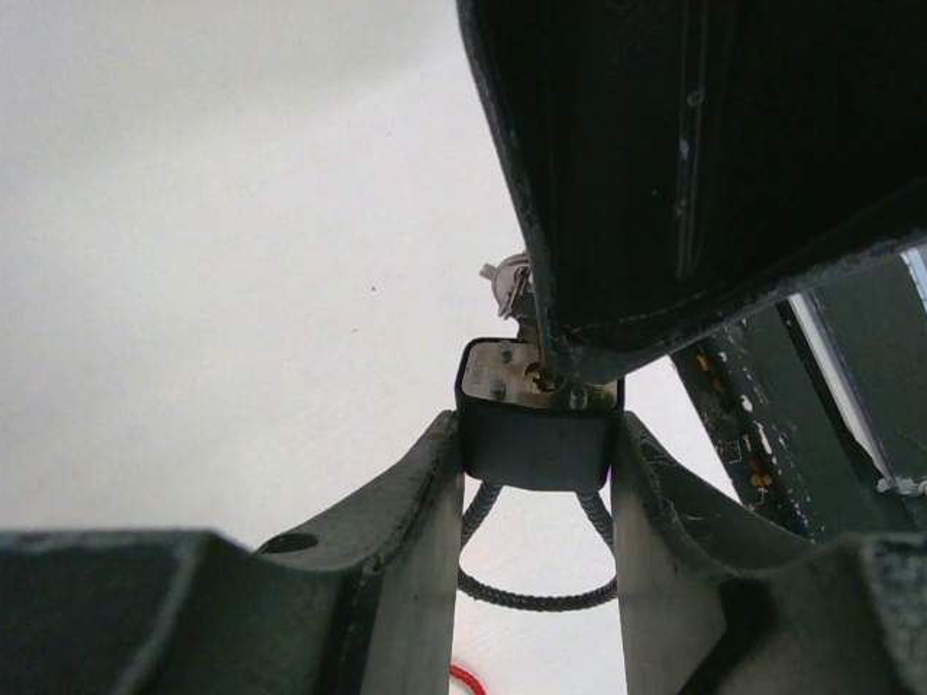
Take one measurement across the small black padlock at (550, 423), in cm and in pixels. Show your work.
True span ≈ 3.3 cm
Edge pixels: (457, 399), (613, 440)
Apparent span = √((613 - 457)² + (440 - 399)²) = 161 px
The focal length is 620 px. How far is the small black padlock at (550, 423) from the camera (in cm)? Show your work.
Distance = focal length × true span / apparent span = 620 × 3.3 / 161 = 12.7 cm
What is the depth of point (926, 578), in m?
0.03
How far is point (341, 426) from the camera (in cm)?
31.0
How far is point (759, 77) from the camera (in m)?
0.07
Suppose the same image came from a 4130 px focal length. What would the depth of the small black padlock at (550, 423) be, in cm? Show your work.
Distance = focal length × true span / apparent span = 4130 × 3.3 / 161 = 84.7 cm
